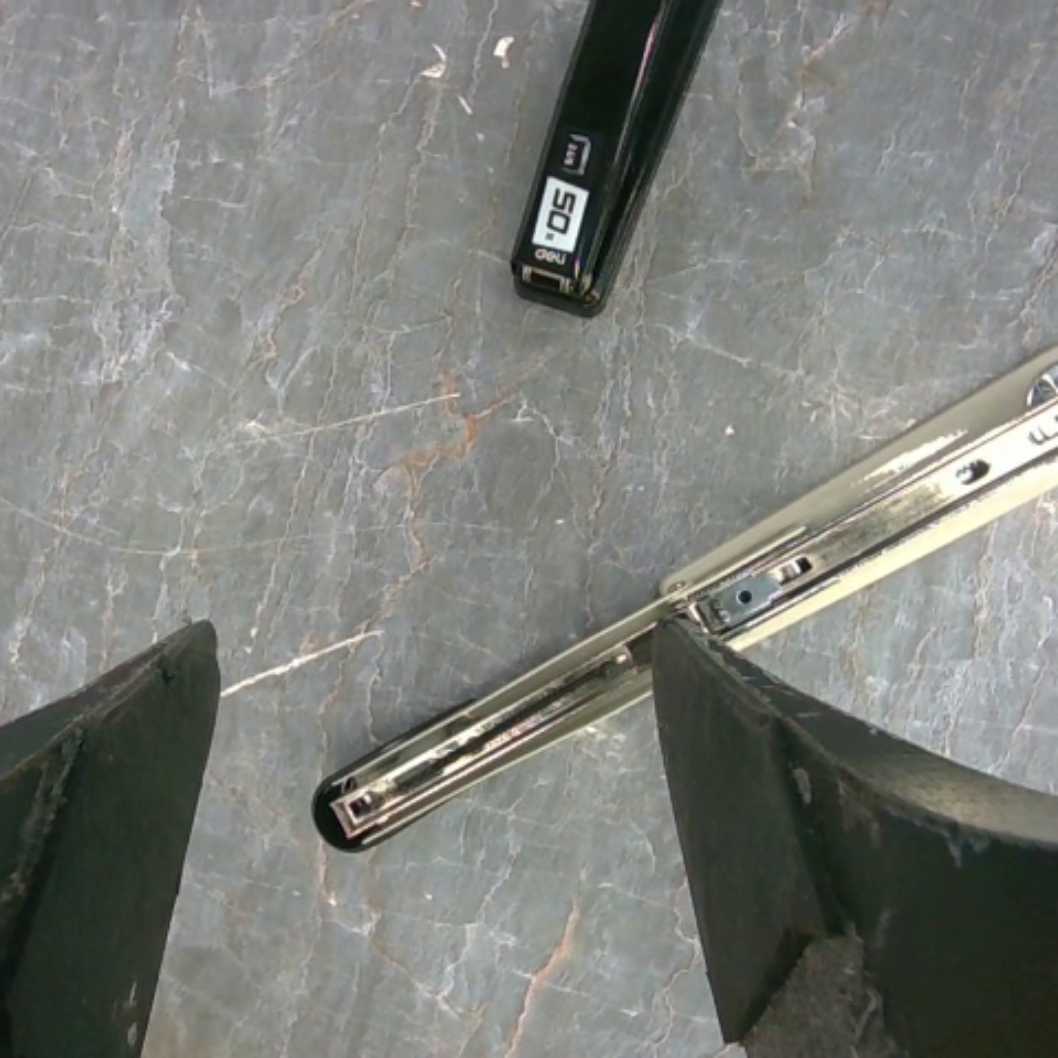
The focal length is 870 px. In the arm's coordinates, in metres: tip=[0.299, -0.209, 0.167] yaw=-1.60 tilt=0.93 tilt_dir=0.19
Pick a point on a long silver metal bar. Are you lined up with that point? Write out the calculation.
Long silver metal bar: at (1052, 419)
Going straight down, the gripper lands at: (560, 599)
Error right in the picture ≈ 0.148 m
Error up in the picture ≈ 0.054 m
Picture right, in the arm's axes = (cos(yaw), sin(yaw)) = (cos(-1.60), sin(-1.60)) = (-0.029, -1.000)
Picture up, in the arm's axes = (-sin(yaw), cos(yaw)) = (1.000, -0.029)
Move = error right * picture right + error up * picture up = 0.148 * (-0.029, -1.000) + 0.054 * (1.000, -0.029) = (0.050, -0.150) m
New position = tip + move = (0.299, -0.209) + (0.050, -0.150) = (0.349, -0.359) m
Distance to move = sqrt(0.050^2 + (-0.150)^2) = 0.158 m
Lined up (within 0.02 m)? 0.158 >= 0.02, so no
